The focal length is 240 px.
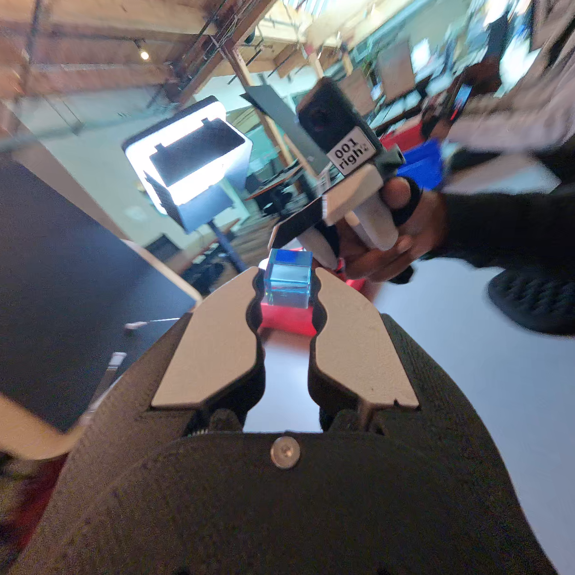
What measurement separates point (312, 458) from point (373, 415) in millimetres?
22

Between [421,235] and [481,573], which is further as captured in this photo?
[421,235]

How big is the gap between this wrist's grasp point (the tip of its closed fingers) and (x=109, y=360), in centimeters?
42.1

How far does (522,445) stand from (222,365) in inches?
12.58

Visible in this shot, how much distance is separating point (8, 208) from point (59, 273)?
0.150 m

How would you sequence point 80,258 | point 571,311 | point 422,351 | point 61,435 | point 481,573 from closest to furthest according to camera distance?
point 481,573 < point 422,351 < point 571,311 < point 61,435 < point 80,258

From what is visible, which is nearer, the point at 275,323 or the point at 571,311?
the point at 571,311

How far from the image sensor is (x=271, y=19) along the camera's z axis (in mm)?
4733

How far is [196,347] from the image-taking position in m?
0.078

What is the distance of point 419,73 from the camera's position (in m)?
3.320

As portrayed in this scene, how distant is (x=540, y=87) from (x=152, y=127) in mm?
1051

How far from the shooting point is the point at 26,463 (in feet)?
7.225

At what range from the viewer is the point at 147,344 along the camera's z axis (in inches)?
17.56

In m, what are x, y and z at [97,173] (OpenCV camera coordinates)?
(-3.227, -1.933, 4.103)

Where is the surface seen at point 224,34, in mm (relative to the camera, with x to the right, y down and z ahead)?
(-1112, -4440, 4235)

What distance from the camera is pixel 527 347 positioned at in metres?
0.293

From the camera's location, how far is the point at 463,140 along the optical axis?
755 mm

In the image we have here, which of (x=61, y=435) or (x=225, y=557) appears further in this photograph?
(x=61, y=435)

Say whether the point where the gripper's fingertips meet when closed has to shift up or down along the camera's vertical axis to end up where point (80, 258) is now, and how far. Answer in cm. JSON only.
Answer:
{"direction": "up", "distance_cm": 4.5}

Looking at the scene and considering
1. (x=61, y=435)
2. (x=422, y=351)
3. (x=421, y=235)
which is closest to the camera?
(x=422, y=351)

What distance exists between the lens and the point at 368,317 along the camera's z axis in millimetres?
92

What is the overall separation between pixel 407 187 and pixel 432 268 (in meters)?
0.377

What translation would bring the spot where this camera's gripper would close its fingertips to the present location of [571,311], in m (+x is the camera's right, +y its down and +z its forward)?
(0.330, 0.037, 0.136)

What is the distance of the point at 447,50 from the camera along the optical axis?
2.982m

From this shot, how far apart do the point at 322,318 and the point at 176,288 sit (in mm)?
495

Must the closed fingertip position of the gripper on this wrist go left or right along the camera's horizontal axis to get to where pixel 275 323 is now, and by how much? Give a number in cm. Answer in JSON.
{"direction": "left", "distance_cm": 2.8}

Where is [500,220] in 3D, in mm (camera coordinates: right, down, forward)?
(210, -66, 238)
